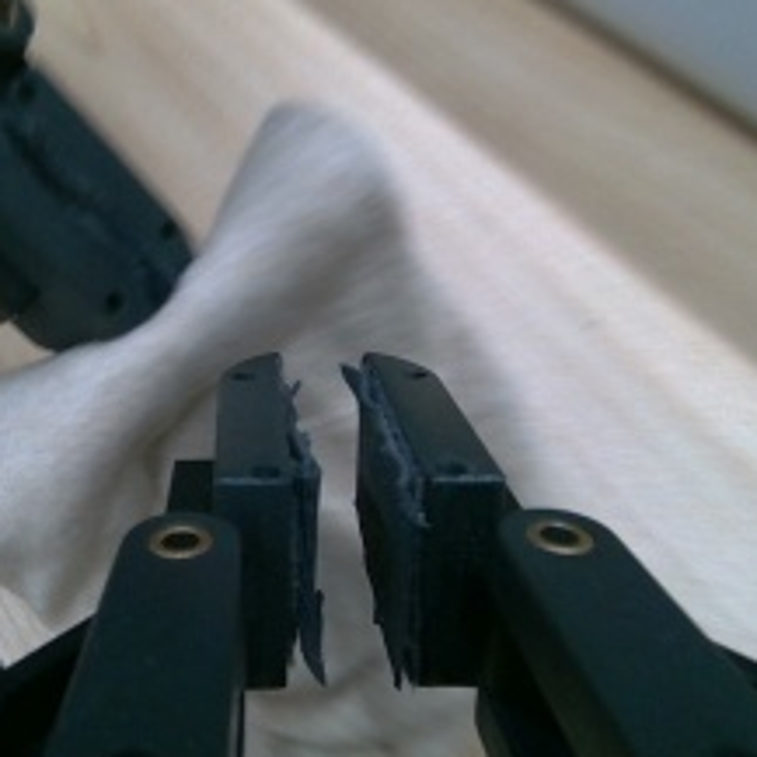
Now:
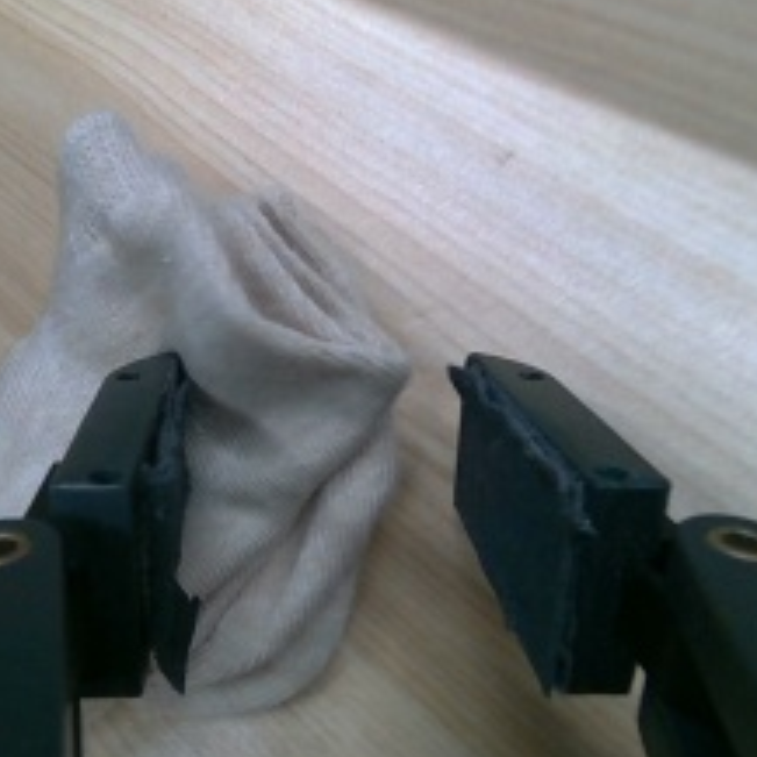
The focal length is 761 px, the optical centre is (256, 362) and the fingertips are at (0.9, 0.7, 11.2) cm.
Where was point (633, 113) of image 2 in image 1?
[704, 318]
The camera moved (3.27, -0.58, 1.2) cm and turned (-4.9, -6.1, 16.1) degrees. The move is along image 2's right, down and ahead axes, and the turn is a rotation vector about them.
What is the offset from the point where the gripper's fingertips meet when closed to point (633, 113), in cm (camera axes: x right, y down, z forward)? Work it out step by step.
In image 1: (704, 318)
Lens distortion: small
With the camera's turn undone = (704, 318) rotated by (4.9, 6.1, -16.1) degrees = (786, 101)
Parallax in x = 786 − 633 = 153 px
Pixels from centre = 786 − 256 = 530 px
Depth = (focal length × move right − pixels from centre × move ahead) ÷ parallax = (761 × 3.27 − 530 × 1.2) ÷ 153 = (2488.47 − 636) ÷ 153 = 1852.47 ÷ 153 = 12.1 cm
Right of the camera = (x − centre x) × depth ÷ focal length = (633 − 256) × 12.1 ÷ 761 = 6.0 cm
Down from the camera = (y − centre y) × depth ÷ focal length = (113 − 362) × 12.1 ÷ 761 = -4.0 cm
From the fingertips = (right, down, depth) − fingertips = (6.0, -4.0, 12.1) − (0.9, 0.7, 11.2) = (5.1, -4.7, 0.9) cm
Is that point where the fingertips would close? no
